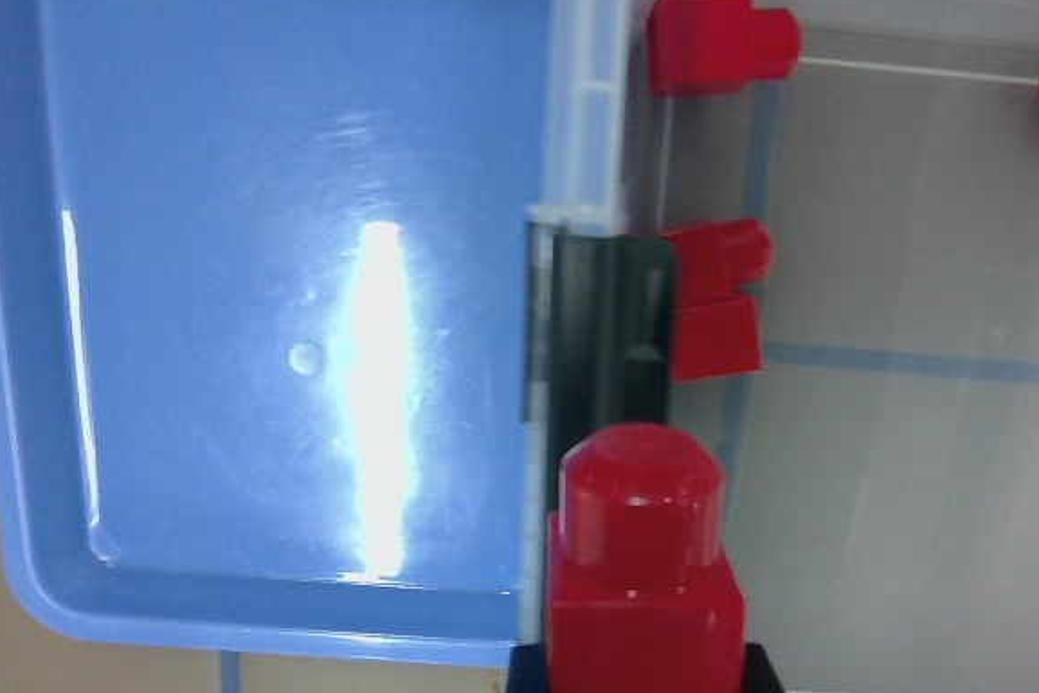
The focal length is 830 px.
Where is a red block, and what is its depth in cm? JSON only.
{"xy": [645, 616], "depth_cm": 13.0}
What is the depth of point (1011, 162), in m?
0.351
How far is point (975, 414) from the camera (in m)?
0.382
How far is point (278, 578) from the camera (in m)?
0.398
